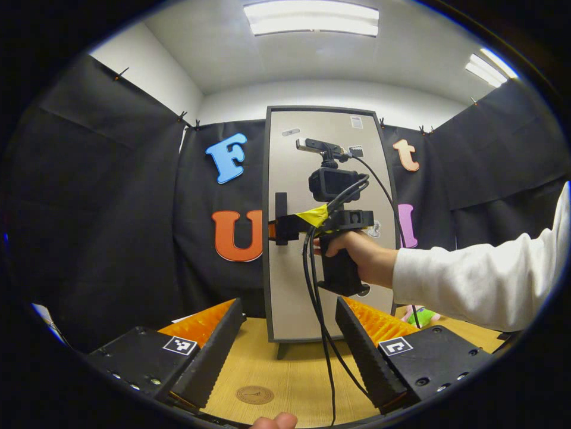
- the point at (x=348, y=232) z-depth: 27.0 cm
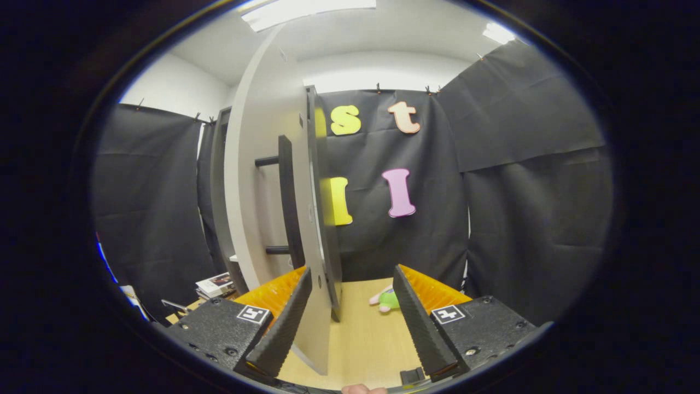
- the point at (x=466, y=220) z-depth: 94.0 cm
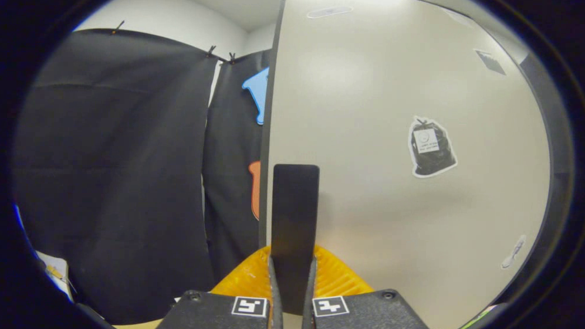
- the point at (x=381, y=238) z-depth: 12.5 cm
